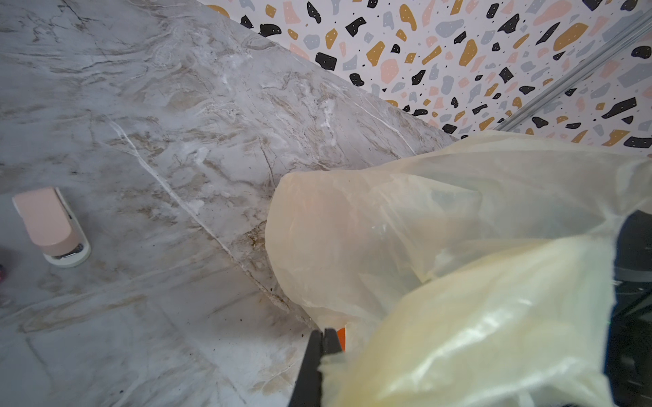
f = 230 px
Which is farther away in this picture, the spot at pixel x=242, y=363 or the spot at pixel x=186, y=195?
Answer:
spot at pixel x=186, y=195
Less than 6 inches between the lens and the spot at pixel x=217, y=374? Answer yes or no.
Answer:
No
Give an estimate of the distance between the spot at pixel x=496, y=96 and the spot at pixel x=51, y=159. Answer in inches. Number only.
Answer:
38.9
If you stretched a string from the spot at pixel x=242, y=363 straight to the spot at pixel x=217, y=374, how long would it be, in inches? Number only.
Answer:
0.9
